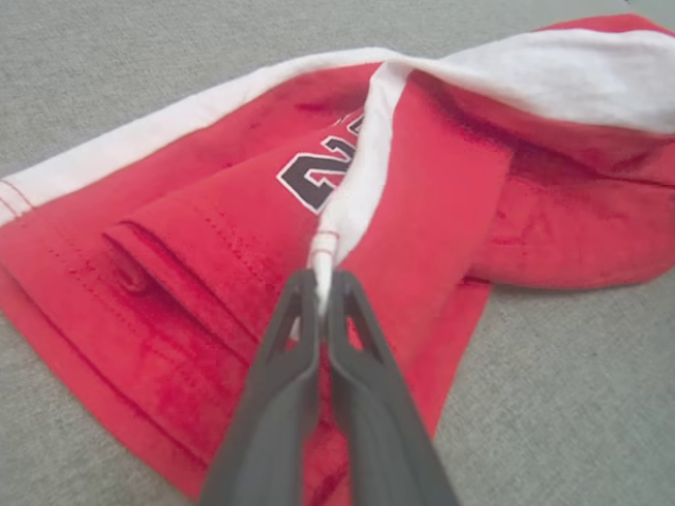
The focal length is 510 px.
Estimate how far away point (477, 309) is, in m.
0.170
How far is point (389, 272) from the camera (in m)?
0.134
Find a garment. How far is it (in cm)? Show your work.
Position in the image: (535, 162)
Opposite edges: (336, 53), (463, 349)
Span in pixels = sqrt((463 - 336)^2 + (349 - 53)^2) = 322 px
Real span: about 11.6 cm
Depth = focal length * real span / span in pixels = 510 * 11.6 / 322 = 18.4 cm
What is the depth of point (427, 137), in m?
0.175
